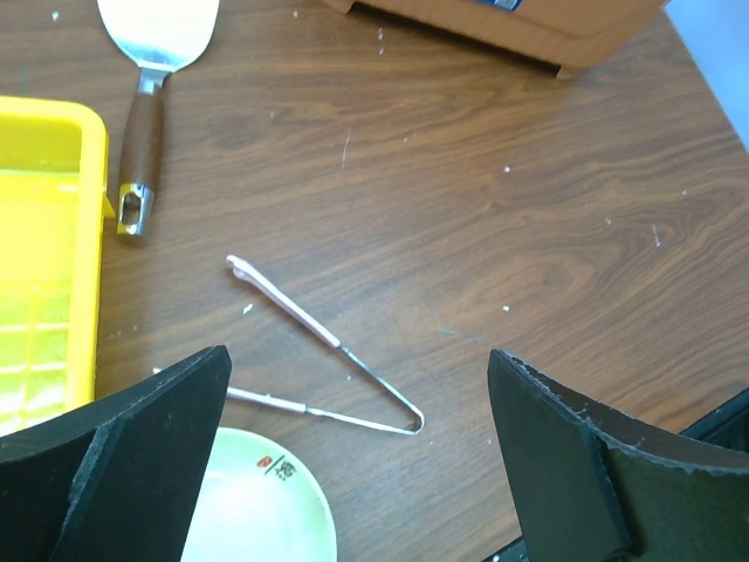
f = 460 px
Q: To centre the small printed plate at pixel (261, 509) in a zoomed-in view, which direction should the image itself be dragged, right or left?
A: right
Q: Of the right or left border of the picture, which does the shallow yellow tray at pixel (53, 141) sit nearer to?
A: left
